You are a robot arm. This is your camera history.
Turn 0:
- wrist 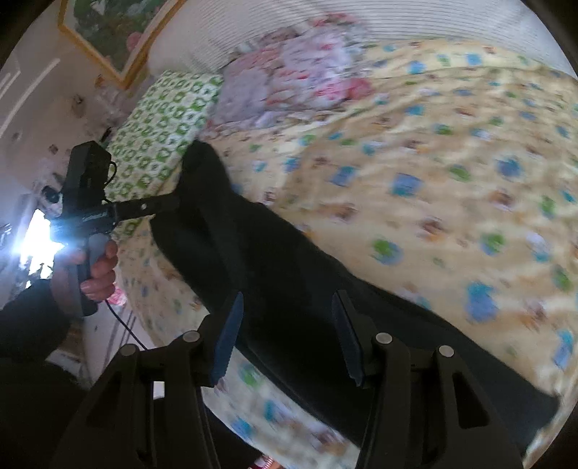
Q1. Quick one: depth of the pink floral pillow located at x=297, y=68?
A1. roughly 34.0 cm

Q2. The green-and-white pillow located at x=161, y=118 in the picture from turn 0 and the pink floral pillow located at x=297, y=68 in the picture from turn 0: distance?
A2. roughly 44.9 cm

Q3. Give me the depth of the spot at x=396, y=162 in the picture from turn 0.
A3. roughly 21.8 cm

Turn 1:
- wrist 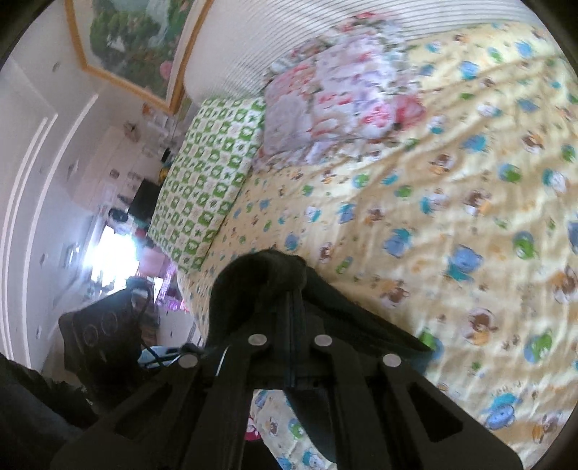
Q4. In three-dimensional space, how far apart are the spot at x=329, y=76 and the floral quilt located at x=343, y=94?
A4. roughly 5.7 cm

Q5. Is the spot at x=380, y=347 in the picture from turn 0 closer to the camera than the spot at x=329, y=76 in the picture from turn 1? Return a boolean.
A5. true

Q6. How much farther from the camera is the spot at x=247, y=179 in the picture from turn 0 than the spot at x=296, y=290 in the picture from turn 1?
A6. 24.4 cm

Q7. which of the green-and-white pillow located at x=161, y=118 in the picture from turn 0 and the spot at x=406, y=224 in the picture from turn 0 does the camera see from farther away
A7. the green-and-white pillow located at x=161, y=118 in the picture from turn 0

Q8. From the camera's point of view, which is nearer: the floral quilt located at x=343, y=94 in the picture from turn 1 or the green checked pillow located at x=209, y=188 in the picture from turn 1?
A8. the floral quilt

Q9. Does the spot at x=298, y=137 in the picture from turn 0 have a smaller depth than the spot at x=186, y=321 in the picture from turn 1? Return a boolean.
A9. true

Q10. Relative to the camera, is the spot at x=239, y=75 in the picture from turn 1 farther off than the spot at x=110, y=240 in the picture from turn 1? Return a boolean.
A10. false

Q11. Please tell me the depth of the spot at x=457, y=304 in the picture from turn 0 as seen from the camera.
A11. roughly 12.7 cm

